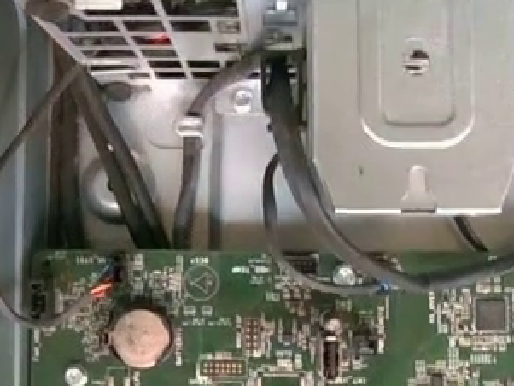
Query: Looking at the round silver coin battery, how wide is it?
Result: I'd put it at 2 cm.
